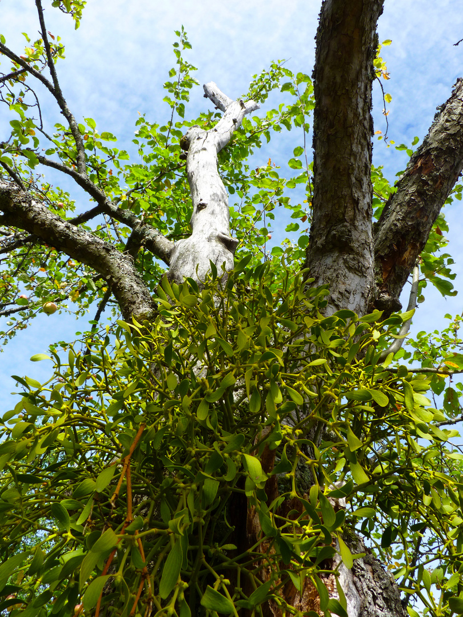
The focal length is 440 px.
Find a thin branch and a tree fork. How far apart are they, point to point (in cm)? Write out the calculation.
Thin branch: pixel (115, 211), depth ≈ 151.0 cm
Tree fork: pixel (208, 194), depth ≈ 129.4 cm
Gap in the image plane ≈ 32.6 cm
Depth gap = 151.0 - 129.4 = 21.6 cm
Total distance = √(gap in the image plane² + depth gap²) = √(32.6² + 21.6²) = 39.1 cm
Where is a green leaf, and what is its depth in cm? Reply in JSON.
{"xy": [171, 570], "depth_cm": 39.3}
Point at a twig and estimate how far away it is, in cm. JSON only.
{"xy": [408, 322], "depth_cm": 119.9}
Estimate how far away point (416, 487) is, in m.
0.542
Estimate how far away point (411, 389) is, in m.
0.484
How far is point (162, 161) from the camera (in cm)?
198.7
